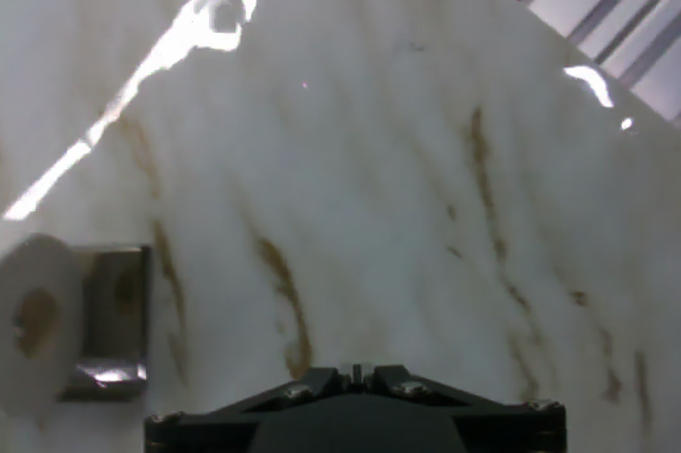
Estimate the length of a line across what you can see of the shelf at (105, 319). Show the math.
True size ~ 9.8 cm
Opposite edges: (103, 401), (108, 247)
Apparent size = sqrt((108 - 103)**2 + (401 - 247)**2) = 154 px
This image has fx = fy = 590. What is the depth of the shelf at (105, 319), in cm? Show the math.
Depth = focal length * true size / apparent size = 590 * 9.8 / 154 = 37.5 cm
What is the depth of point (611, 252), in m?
0.341
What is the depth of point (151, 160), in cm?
38.9
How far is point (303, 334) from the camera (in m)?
0.367
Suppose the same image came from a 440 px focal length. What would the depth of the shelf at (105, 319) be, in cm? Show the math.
Depth = focal length * true size / apparent size = 440 * 9.8 / 154 = 28.0 cm
